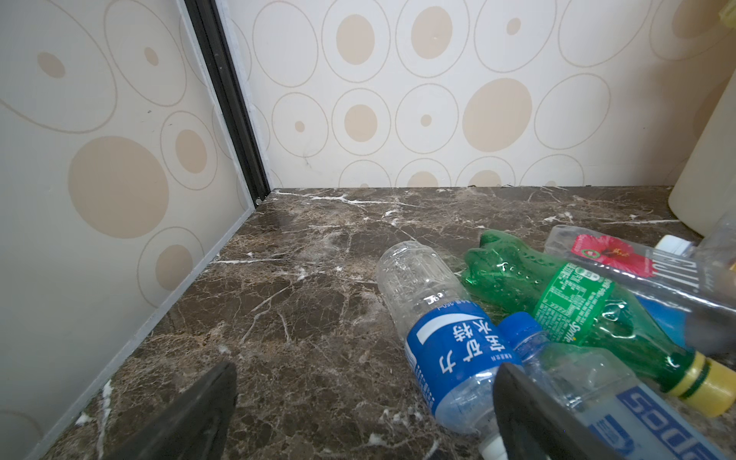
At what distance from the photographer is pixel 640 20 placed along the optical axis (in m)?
0.339

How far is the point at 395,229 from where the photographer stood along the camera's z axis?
1.172ft

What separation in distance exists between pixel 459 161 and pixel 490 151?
0.053 metres

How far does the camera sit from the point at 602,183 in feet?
1.467

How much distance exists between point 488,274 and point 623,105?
15.48 inches

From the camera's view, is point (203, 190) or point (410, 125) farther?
point (410, 125)

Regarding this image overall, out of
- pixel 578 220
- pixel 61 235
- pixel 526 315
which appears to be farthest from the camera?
pixel 578 220

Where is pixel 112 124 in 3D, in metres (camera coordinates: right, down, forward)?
(-0.270, -0.105, 0.274)

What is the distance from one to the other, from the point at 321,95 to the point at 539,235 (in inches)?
15.07

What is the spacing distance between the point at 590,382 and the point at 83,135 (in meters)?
0.443

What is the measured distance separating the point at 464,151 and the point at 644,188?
270 mm

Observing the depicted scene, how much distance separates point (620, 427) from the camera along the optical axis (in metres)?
0.123

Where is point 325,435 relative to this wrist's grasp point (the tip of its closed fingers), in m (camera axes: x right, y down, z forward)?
(-0.026, 0.080, 0.081)

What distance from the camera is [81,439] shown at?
0.183 m

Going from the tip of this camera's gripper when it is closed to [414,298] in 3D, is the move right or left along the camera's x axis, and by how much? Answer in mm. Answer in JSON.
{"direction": "right", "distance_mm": 37}

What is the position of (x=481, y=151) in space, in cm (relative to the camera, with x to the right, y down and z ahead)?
(20.4, -12.8, 45.0)

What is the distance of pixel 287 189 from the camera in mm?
481

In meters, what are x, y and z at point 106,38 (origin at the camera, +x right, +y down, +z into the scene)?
(-0.270, -0.188, 0.268)

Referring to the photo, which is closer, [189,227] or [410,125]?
[189,227]

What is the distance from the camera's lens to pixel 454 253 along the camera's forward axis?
0.310 m

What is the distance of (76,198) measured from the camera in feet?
0.800

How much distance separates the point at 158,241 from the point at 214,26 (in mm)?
300

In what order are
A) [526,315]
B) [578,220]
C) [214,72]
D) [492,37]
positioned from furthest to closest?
[214,72] → [492,37] → [578,220] → [526,315]

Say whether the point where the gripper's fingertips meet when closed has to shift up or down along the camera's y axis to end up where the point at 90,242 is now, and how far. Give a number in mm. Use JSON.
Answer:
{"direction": "up", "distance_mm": 40}

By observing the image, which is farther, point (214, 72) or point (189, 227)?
point (214, 72)

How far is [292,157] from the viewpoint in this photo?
0.496 meters

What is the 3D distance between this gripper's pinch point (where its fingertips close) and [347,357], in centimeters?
13.4
